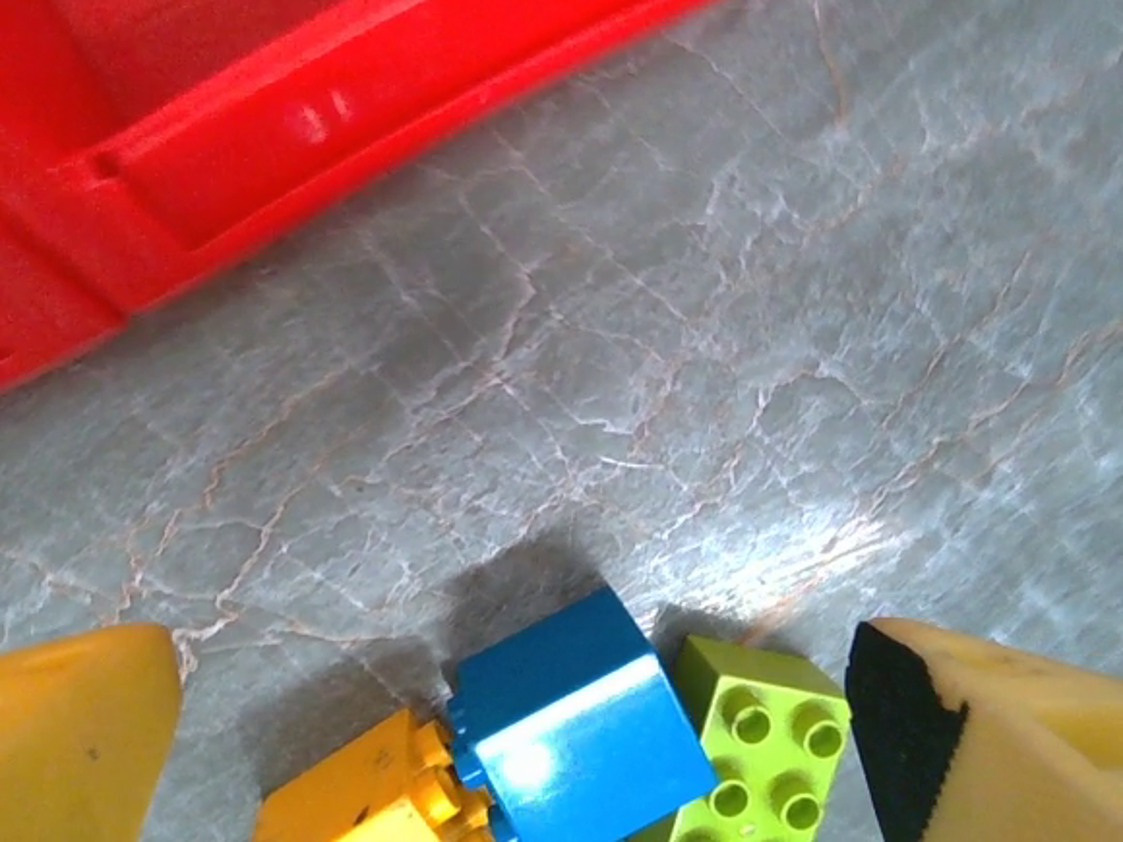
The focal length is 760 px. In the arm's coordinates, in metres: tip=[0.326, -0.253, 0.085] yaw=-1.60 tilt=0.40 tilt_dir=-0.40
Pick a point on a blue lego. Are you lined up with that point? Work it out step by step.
Blue lego: pixel (570, 724)
Spot straight below the gripper: (456, 515)
Error right in the image ≈ 0.018 m
Error up in the image ≈ -0.032 m
Image right, in the arm's axes = (cos(yaw), sin(yaw)) = (cos(-1.60), sin(-1.60)) = (-0.029, -1.000)
Image up, in the arm's axes = (-sin(yaw), cos(yaw)) = (1.000, -0.029)
Move = error right × image right + error up × image up = 0.018 × (-0.029, -1.000) + (-0.032) × (1.000, -0.029) = (-0.033, -0.017) m
Target = tip + move = (0.326, -0.253) + (-0.033, -0.017) = (0.293, -0.270) m
Distance to move = √((-0.033)² + (-0.017)²) = 0.037 m
Lined up (within 0.02 m)? 0.037 ≥ 0.02, so no
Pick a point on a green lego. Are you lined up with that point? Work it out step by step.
Green lego: pixel (771, 721)
Spot straight below the gripper: (456, 515)
Error right in the image ≈ 0.061 m
Error up in the image ≈ -0.040 m
Image right, in the arm's axes = (cos(yaw), sin(yaw)) = (cos(-1.60), sin(-1.60)) = (-0.029, -1.000)
Image up, in the arm's axes = (-sin(yaw), cos(yaw)) = (1.000, -0.029)
Move = error right × image right + error up × image up = 0.061 × (-0.029, -1.000) + (-0.040) × (1.000, -0.029) = (-0.042, -0.060) m
Target = tip + move = (0.326, -0.253) + (-0.042, -0.060) = (0.284, -0.313) m
Distance to move = √((-0.042)² + (-0.060)²) = 0.073 m
Lined up (within 0.02 m)? 0.073 ≥ 0.02, so no
